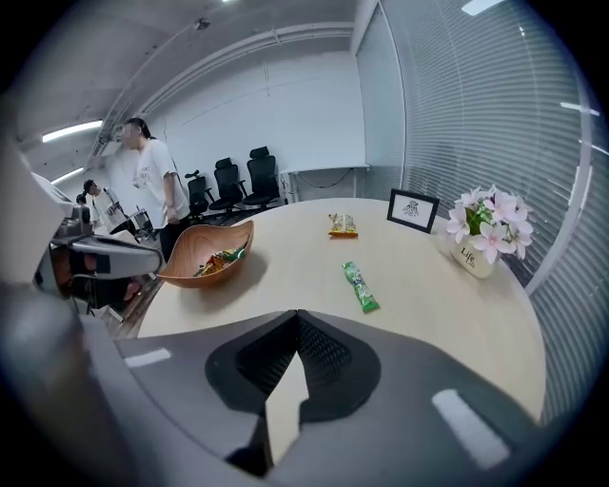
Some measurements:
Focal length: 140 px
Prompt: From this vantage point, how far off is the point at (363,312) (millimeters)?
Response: ~210 mm

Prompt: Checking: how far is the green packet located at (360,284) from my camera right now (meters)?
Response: ~0.243 m

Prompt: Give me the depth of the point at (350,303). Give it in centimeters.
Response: ~22.8 cm

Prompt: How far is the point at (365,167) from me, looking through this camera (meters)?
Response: ~1.807 m

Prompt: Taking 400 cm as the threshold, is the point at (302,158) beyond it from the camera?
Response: no

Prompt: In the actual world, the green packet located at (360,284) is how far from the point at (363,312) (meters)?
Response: ~0.050 m

